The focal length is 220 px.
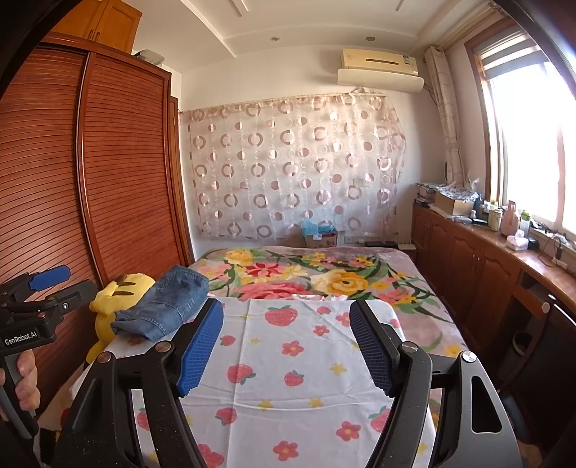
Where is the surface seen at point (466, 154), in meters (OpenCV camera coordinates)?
(1.585, -0.810, 1.348)

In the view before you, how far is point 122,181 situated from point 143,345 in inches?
36.69

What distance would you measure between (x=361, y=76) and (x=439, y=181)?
4.319 ft

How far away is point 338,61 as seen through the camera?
1621mm

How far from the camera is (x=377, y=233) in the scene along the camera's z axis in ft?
6.97

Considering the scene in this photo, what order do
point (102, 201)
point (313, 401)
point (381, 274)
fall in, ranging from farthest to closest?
1. point (381, 274)
2. point (102, 201)
3. point (313, 401)

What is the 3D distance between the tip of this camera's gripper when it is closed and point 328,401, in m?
0.27

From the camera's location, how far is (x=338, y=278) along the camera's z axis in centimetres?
119.8

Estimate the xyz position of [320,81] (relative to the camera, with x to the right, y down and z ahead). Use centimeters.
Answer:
(33.4, -163.1, 173.4)

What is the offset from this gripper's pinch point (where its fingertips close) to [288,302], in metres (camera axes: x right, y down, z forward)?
(0.001, 0.110, 0.433)

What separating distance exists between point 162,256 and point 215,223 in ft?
3.77

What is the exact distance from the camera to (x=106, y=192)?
79.8 centimetres

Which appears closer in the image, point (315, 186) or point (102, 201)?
point (102, 201)

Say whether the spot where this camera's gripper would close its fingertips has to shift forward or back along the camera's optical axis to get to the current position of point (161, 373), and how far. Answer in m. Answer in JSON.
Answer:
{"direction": "back", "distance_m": 0.067}

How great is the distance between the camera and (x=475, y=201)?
124.7cm

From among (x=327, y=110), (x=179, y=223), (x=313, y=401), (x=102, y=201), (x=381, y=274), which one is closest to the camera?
(x=313, y=401)

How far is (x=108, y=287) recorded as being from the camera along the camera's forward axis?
2.260ft

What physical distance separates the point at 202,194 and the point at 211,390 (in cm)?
228.1

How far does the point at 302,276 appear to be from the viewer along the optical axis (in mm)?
1256

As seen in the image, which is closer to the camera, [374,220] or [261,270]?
[261,270]

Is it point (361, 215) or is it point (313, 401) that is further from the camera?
point (361, 215)

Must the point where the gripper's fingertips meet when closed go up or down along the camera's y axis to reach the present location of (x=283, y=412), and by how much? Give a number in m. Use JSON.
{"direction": "down", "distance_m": 0.218}

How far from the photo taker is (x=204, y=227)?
241.0cm

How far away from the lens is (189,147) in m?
2.10

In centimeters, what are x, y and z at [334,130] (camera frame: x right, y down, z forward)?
(45.2, -110.2, 188.2)

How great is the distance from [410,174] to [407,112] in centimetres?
64.9

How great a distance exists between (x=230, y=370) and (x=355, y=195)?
200.1cm
